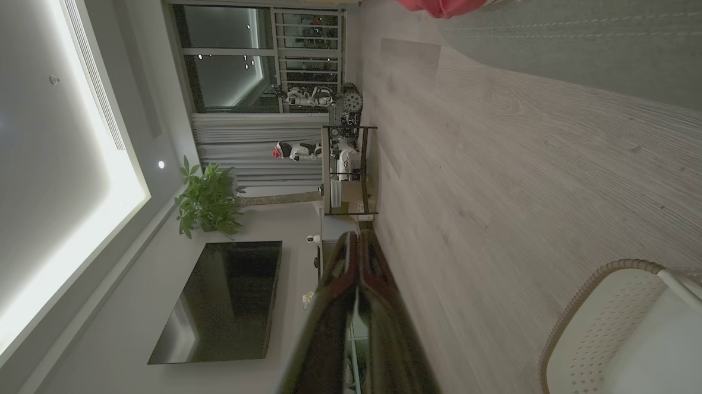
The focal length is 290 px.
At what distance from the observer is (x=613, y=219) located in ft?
1.61

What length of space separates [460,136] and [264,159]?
11.016ft

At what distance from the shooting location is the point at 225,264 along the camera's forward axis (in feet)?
9.27

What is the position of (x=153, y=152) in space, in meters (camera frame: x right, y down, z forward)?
(-2.444, -0.553, 3.676)

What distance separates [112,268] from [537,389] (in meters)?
3.46

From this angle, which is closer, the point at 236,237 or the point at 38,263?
the point at 38,263

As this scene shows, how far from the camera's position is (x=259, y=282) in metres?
2.61

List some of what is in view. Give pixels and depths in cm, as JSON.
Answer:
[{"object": "dark screen", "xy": [225, 300], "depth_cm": 246.2}]

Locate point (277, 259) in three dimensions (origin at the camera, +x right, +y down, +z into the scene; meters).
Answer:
(-0.696, 0.593, 2.841)

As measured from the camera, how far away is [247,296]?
249.3cm

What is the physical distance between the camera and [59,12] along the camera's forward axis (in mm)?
2445

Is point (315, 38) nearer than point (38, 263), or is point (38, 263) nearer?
point (38, 263)

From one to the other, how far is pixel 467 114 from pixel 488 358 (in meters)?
0.77

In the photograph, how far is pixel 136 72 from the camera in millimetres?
3374

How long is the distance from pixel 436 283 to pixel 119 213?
342.4cm

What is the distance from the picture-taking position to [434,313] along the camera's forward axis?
135.2 centimetres

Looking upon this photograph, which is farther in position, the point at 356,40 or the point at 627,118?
the point at 356,40

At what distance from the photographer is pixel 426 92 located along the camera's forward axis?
1.33 m
